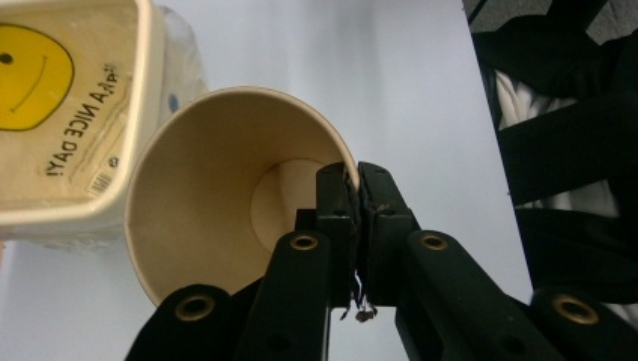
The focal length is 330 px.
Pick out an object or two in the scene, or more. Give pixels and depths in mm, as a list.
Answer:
- cup (226, 218): 177 mm

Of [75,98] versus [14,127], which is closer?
[14,127]

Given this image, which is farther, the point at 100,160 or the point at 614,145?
the point at 100,160

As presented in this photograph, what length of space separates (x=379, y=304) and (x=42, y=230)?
0.658 feet

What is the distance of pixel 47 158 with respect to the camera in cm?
28.8

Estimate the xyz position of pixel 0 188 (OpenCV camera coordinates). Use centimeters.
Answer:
(-23.8, 0.6, 24.2)

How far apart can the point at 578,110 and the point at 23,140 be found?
0.47 metres

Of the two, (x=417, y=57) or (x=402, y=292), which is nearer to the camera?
(x=402, y=292)

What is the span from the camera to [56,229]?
0.18 metres

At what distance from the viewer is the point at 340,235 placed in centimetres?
7.9

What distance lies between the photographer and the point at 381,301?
8.3cm

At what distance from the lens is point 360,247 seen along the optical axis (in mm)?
87

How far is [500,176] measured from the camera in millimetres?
295

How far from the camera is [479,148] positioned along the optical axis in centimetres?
30.4

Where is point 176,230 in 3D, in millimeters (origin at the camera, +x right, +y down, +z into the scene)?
(-62, 22, 142)

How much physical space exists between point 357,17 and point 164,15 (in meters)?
0.21

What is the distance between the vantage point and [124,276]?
12.28 inches

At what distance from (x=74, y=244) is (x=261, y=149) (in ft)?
0.62
